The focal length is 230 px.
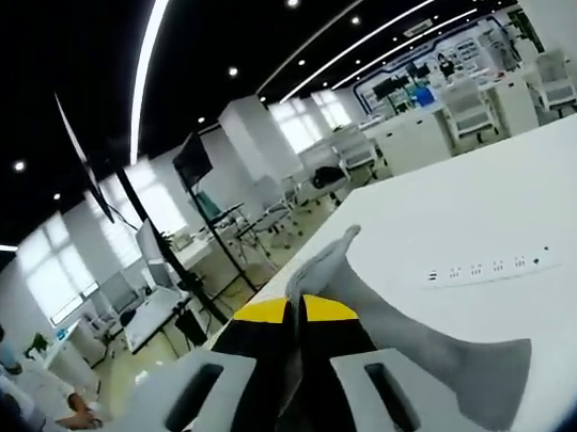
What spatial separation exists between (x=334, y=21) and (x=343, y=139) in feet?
7.336

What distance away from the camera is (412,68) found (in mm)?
4001

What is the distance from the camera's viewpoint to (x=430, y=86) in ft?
7.161

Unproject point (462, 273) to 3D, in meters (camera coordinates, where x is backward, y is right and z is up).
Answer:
(-0.295, 0.294, -0.106)

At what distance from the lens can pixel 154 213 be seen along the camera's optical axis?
3970 millimetres

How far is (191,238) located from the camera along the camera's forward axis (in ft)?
9.313

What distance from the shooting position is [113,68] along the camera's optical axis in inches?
63.57

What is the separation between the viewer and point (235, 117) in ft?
13.799

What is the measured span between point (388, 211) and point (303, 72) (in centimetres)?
526.2

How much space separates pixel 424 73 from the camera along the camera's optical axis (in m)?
3.926

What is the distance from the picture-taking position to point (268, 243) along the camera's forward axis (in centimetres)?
352.5

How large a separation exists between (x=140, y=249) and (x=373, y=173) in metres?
2.865

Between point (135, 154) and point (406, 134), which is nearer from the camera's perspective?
point (406, 134)

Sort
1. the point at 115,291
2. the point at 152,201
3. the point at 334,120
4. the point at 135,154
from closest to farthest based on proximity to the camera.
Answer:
the point at 115,291, the point at 135,154, the point at 152,201, the point at 334,120

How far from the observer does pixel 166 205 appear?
414.9 cm

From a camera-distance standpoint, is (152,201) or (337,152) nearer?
(337,152)

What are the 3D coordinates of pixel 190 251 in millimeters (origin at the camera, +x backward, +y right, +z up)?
(-2204, -1016, -383)

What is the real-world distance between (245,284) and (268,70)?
3904 millimetres

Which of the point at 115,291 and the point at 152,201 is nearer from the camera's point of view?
the point at 115,291

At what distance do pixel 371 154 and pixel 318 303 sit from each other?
2763 millimetres

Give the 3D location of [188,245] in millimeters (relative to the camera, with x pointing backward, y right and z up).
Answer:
(-2681, -1265, -398)

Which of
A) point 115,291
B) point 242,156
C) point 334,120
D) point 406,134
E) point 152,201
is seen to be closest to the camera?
point 406,134

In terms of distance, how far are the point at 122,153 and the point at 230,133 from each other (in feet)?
7.733
